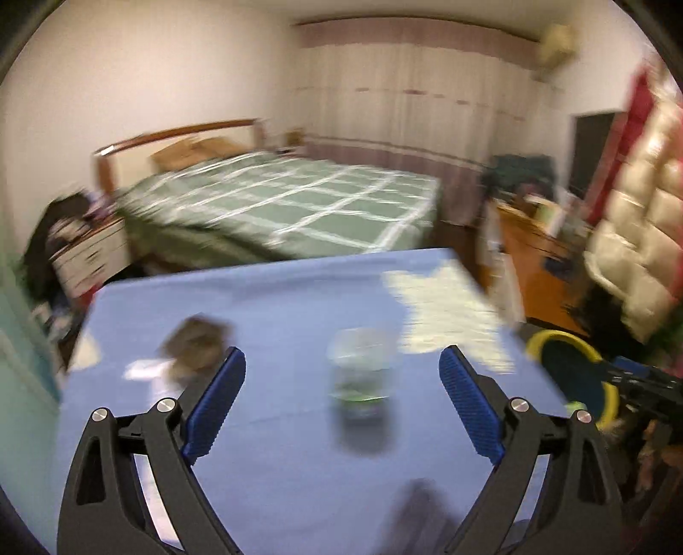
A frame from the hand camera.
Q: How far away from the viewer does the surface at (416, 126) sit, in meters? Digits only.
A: 2.44
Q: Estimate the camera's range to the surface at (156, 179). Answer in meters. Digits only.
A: 1.49
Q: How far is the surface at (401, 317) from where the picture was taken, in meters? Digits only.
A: 0.34
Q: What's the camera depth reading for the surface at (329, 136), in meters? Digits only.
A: 2.89
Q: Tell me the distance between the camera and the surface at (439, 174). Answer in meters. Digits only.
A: 2.58
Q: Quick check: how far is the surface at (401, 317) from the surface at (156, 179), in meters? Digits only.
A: 2.01
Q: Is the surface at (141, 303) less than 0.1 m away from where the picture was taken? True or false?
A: false
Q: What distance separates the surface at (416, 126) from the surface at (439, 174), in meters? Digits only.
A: 0.61
